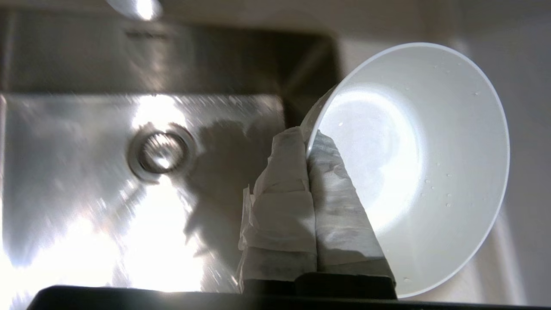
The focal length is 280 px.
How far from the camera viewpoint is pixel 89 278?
1.393 ft

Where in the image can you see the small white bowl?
[413,168]

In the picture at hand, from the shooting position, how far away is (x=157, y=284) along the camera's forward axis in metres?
0.448

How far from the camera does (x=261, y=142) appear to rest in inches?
21.49

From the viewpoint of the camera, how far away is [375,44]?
1.311ft
